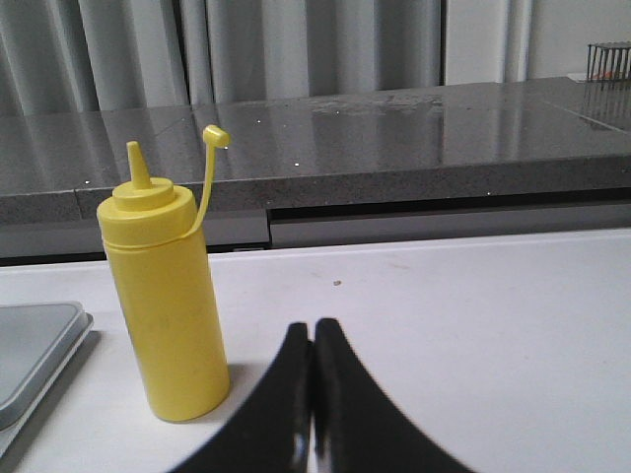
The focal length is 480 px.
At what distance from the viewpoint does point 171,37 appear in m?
1.104

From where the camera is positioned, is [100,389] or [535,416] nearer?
[535,416]

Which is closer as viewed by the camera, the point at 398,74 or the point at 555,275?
the point at 555,275

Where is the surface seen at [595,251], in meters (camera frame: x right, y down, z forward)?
(0.314, 0.029, 0.543)

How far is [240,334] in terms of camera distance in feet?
1.497

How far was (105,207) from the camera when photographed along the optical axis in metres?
0.312

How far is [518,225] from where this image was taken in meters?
0.603

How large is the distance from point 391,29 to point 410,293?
2.639 feet

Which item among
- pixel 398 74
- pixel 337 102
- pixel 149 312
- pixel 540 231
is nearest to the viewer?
pixel 149 312

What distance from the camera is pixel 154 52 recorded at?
1.115 metres

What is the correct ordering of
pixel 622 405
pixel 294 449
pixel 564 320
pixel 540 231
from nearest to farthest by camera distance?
pixel 294 449, pixel 622 405, pixel 564 320, pixel 540 231

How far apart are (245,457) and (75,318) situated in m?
0.429

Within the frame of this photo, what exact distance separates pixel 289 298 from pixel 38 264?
0.359 m

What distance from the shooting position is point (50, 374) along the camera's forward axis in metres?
0.388

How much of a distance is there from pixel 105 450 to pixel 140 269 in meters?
0.139

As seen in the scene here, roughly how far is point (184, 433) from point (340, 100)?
32.51 inches

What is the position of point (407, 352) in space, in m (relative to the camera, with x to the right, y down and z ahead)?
(0.081, 0.108, 0.412)

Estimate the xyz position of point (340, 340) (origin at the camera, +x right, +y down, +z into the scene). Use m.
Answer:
(0.006, 0.024, 0.102)

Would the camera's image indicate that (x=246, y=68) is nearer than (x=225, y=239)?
No

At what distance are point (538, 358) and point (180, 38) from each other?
1.030 metres

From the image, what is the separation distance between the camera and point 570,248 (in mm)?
554

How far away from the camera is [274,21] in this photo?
112.7cm

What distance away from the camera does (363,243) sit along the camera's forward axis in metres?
0.625
